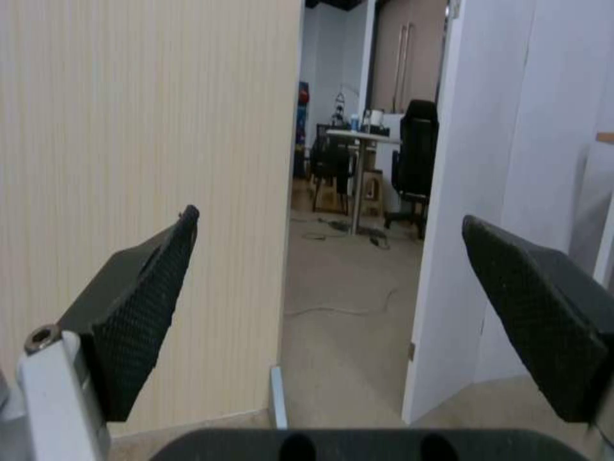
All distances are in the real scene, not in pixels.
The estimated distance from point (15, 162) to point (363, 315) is 54.9 in.
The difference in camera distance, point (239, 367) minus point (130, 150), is 7.2 in.
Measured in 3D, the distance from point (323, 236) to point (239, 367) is 83.1 in.
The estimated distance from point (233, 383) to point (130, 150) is 21.0 in.
